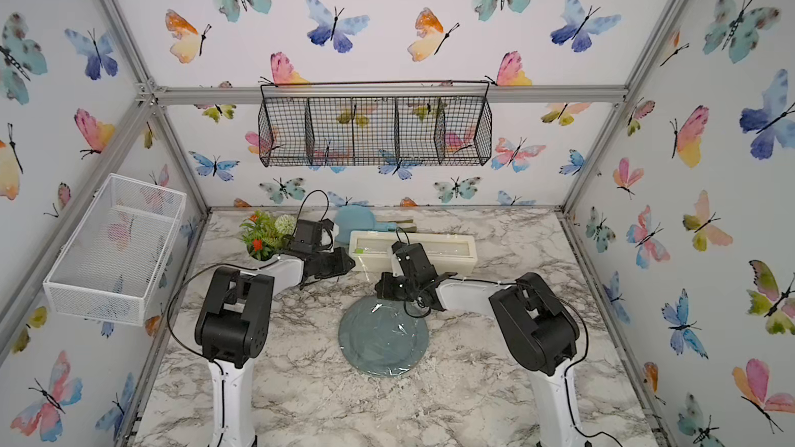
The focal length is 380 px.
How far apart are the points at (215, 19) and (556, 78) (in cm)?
80.7
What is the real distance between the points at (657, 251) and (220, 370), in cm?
96.3
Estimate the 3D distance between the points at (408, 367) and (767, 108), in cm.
80.8
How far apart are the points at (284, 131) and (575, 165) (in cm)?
85.3
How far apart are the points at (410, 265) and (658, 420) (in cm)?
66.4
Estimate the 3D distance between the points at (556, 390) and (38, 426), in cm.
86.3
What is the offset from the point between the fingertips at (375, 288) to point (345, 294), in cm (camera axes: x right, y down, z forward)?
-8.2, 1.7, 0.7
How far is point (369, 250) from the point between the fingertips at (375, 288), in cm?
10.2
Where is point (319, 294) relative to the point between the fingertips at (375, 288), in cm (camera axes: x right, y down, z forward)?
-15.2, 1.7, 0.7
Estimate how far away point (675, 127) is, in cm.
83.1
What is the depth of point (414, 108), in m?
0.963
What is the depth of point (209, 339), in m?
0.566
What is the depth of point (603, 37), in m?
0.865
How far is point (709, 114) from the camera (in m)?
0.748
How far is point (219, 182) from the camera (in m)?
1.179
